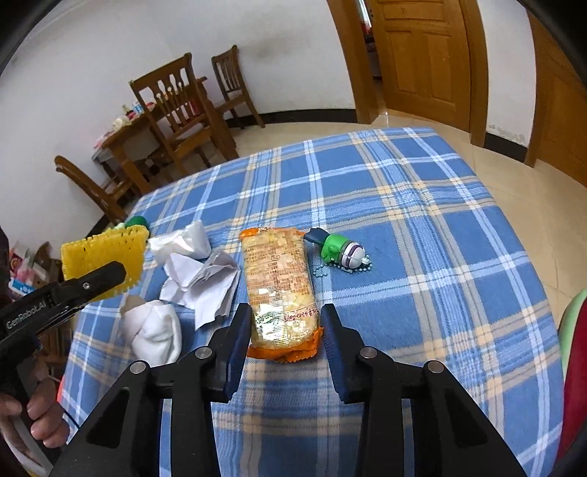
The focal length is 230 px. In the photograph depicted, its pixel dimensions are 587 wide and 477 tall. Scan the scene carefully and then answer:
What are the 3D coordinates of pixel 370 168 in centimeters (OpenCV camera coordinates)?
(8.9, -9.0, 22.6)

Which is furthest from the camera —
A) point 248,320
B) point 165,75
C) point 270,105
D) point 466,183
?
point 270,105

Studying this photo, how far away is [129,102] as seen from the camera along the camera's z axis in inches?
62.10

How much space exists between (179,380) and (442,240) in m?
0.185

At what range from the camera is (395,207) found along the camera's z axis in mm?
182

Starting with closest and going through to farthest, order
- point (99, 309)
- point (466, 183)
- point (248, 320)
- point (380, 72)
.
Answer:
1. point (248, 320)
2. point (466, 183)
3. point (99, 309)
4. point (380, 72)

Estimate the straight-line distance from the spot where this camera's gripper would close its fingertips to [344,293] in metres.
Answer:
0.043

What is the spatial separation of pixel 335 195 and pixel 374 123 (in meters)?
1.655

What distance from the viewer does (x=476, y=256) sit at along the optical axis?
12.8 cm

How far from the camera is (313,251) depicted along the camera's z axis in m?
0.180

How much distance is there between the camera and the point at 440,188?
179 mm

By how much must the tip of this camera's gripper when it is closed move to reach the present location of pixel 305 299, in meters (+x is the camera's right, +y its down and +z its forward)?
(0.008, -0.011, -0.009)

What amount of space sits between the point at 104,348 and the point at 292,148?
14.37 inches

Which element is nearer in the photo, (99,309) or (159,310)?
(159,310)

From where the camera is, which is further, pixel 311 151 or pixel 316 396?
pixel 311 151

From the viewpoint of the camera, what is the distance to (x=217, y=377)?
0.066m

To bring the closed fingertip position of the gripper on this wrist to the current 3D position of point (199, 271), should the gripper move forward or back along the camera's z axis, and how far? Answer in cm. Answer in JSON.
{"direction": "forward", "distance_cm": 4.3}

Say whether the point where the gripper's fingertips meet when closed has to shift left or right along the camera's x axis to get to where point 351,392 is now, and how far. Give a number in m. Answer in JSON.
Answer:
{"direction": "right", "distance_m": 0.020}

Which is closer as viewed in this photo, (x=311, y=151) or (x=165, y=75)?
(x=311, y=151)

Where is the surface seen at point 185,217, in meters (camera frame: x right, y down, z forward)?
(-0.139, -0.046, 0.281)

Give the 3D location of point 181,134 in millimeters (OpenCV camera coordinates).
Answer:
(-615, -674, 1079)

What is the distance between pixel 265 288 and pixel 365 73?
70.16 inches

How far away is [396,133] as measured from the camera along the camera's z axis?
0.263 meters

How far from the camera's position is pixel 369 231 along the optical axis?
6.88 inches

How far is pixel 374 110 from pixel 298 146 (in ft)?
5.409

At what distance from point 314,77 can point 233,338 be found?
6.207ft

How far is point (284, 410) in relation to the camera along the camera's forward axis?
112mm
